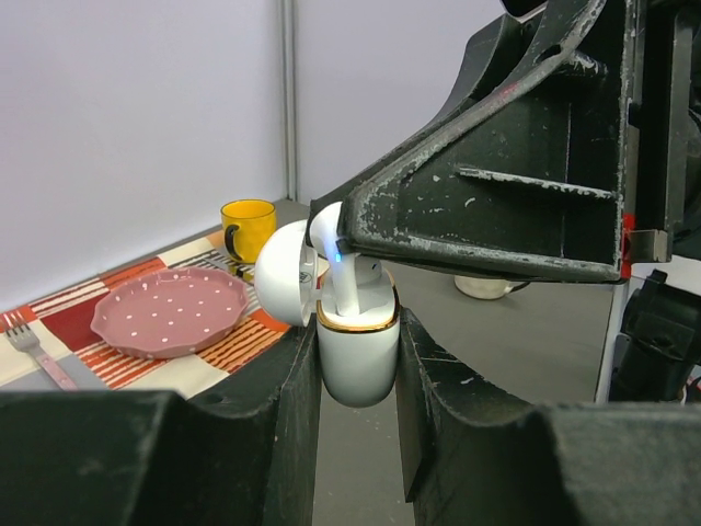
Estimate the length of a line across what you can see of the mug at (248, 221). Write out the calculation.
Real size: about 11.4 cm
Opposite edges: (248, 199), (248, 263)
Size in pixels = 263 - 199 = 64 px
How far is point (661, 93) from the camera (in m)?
0.130
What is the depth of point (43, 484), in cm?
3.0
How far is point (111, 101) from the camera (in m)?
0.651
